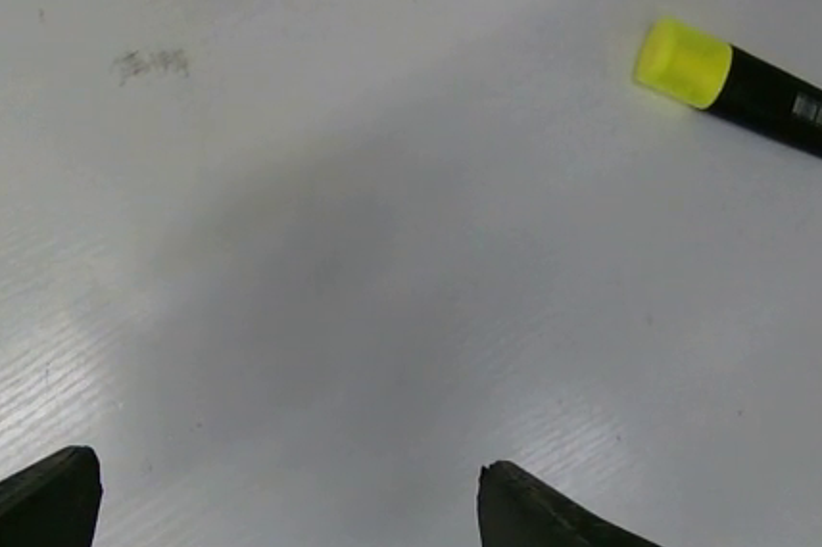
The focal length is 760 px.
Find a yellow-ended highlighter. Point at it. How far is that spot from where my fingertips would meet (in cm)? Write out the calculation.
Where the fingertips would meet: at (284, 471), depth ≈ 14.9 cm
Yellow-ended highlighter: at (688, 64), depth ≈ 30.0 cm
Ahead = object depth − fingertip depth = 30.0 − 14.9 = 15.1 cm
Right of the fingertips ≈ 15.6 cm
Down from the fingertips ≈ -14.6 cm
Straight-line distance = √(ahead² + right² + down²) = √(15.1² + 15.6² + (-14.6)²) = 26.2 cm
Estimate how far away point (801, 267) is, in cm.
33.4
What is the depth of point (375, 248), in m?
0.30
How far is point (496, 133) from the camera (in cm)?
30.4
